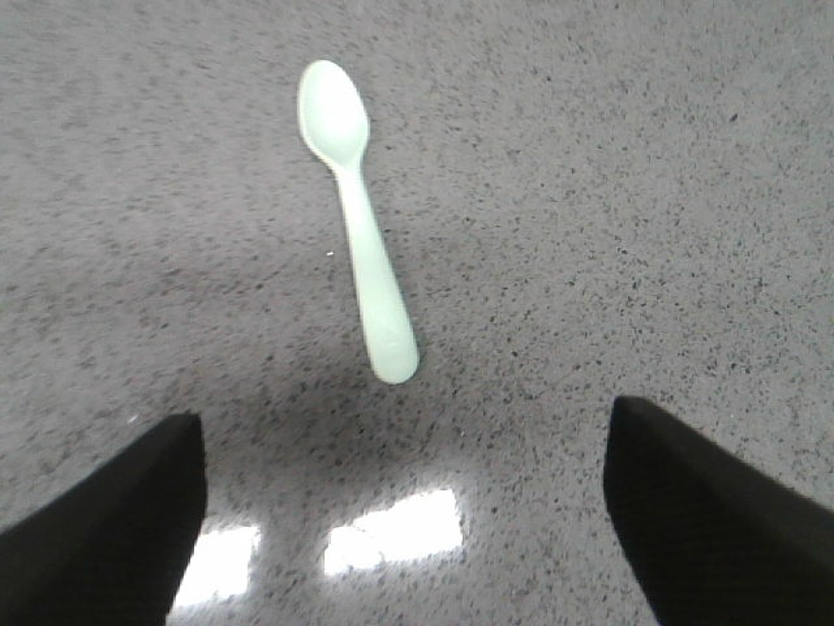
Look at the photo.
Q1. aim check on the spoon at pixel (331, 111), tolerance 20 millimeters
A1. no

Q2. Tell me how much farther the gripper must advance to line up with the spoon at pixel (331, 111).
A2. about 22.0 centimeters

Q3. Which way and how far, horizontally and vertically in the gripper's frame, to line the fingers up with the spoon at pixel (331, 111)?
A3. left by 3.1 centimeters and up by 3.5 centimeters

